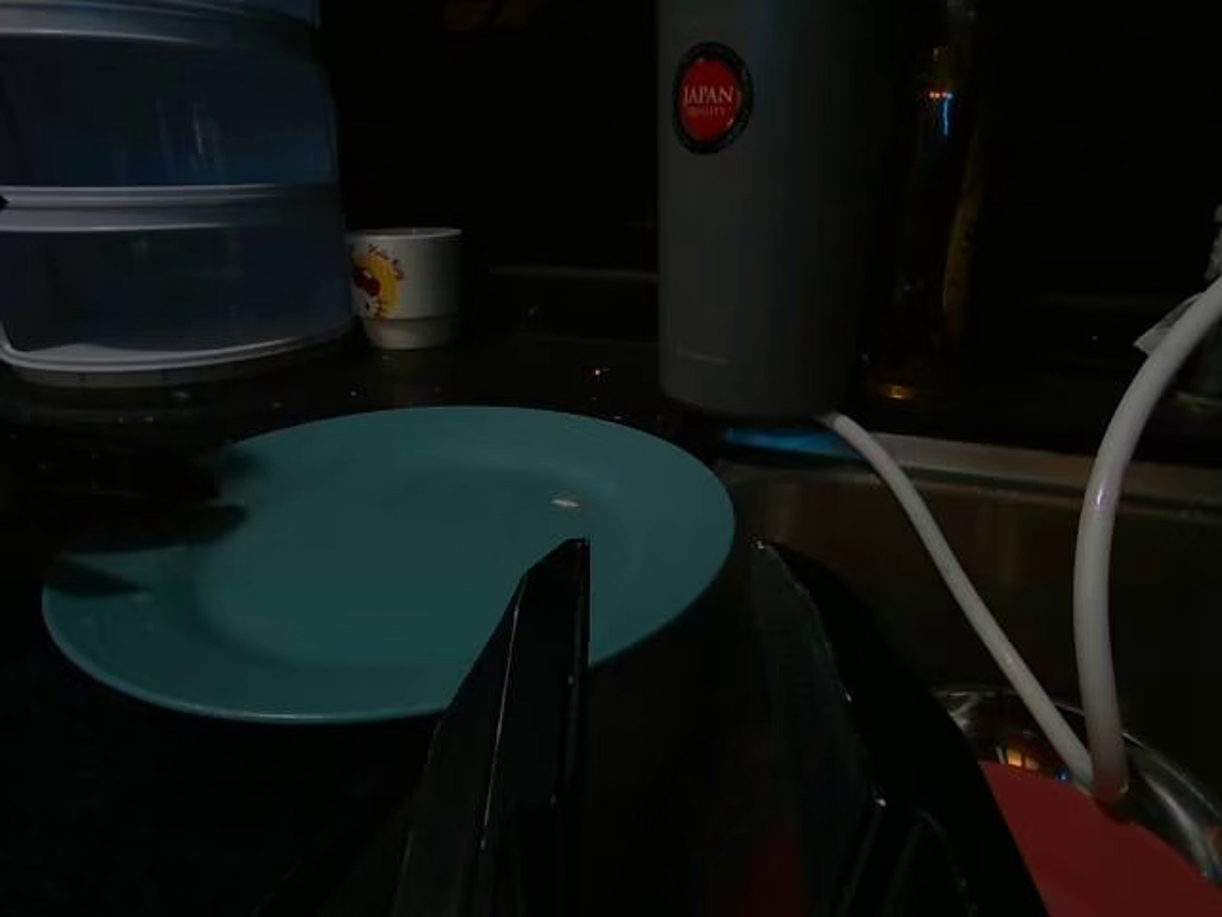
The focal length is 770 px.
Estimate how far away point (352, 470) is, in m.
0.325
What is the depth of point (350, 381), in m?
0.486
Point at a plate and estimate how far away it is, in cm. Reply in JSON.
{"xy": [384, 556], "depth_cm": 25.6}
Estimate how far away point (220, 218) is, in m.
0.469
